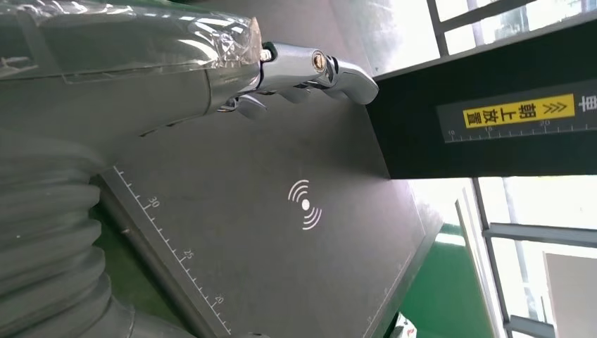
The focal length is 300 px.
Prompt: Can you tell how far the spot at pixel column 186, row 127 is from the camera? Round it. Answer in a sentence.
Response: Along the camera's viewing axis, the spot at pixel column 186, row 127 is 0.24 metres out.

Prompt: What distance separates the spot at pixel column 204, row 122 from the camera? Round it. Answer in a sentence.
Response: The distance from the camera to the spot at pixel column 204, row 122 is 0.25 metres.

